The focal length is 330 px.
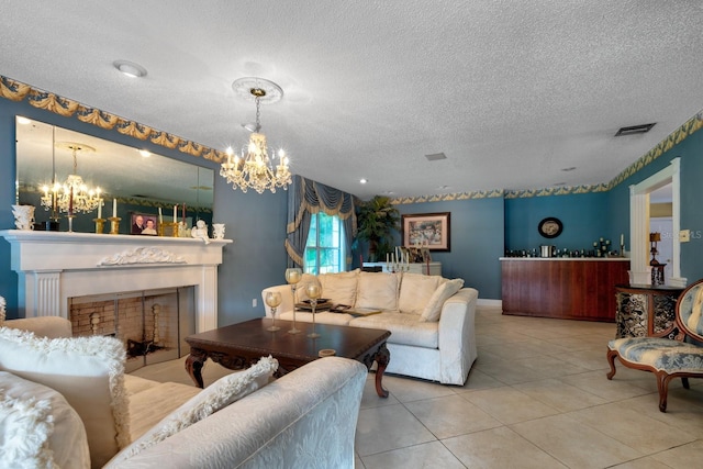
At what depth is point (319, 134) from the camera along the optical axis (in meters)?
3.46

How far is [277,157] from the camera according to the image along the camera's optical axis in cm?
421

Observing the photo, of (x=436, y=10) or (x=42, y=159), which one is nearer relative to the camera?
(x=436, y=10)

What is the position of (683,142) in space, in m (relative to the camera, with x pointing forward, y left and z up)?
(3.24, -3.26, 0.91)

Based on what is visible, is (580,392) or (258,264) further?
(258,264)

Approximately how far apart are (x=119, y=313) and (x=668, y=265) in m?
11.4

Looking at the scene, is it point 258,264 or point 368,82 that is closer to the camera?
point 368,82

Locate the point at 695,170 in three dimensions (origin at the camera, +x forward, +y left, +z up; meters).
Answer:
(3.02, -3.15, 0.58)

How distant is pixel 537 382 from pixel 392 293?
1.54 m

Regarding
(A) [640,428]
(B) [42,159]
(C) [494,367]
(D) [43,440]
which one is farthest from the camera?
(C) [494,367]

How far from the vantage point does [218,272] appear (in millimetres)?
4039

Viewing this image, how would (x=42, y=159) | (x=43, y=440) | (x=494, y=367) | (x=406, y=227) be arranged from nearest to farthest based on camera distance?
1. (x=43, y=440)
2. (x=42, y=159)
3. (x=494, y=367)
4. (x=406, y=227)

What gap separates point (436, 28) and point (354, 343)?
76.5 inches

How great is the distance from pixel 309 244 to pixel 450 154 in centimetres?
297

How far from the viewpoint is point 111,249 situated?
2.95 metres

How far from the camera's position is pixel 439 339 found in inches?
109

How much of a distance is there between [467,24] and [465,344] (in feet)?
7.65

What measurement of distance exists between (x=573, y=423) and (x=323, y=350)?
171 cm

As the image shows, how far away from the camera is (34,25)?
71.3 inches

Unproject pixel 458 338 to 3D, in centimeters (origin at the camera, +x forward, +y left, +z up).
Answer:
(270, -88, -85)

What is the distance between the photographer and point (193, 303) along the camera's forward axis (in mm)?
3752

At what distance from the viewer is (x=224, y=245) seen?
4.12m

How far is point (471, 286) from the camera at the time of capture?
6750mm
